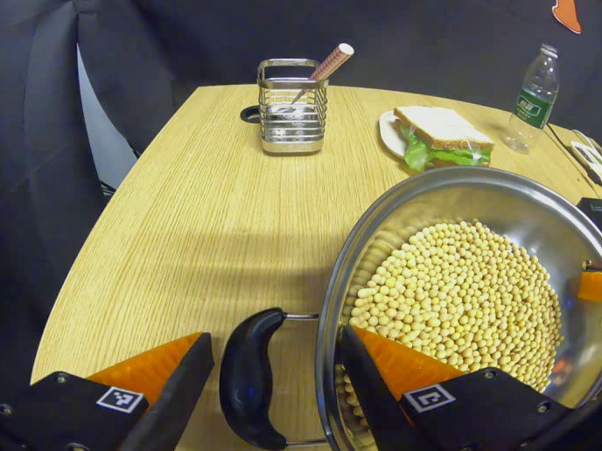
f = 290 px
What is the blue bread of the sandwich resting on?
The bread is white, not blue; it rests on a white plate.
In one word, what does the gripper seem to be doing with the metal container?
Grasping
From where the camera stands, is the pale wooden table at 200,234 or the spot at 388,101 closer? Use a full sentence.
Depth-wise, of the pale wooden table at 200,234 and the spot at 388,101, the nearer is the pale wooden table at 200,234.
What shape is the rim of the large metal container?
Round
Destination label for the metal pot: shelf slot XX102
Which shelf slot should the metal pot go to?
The metal pot should go to shelf slot XX102.
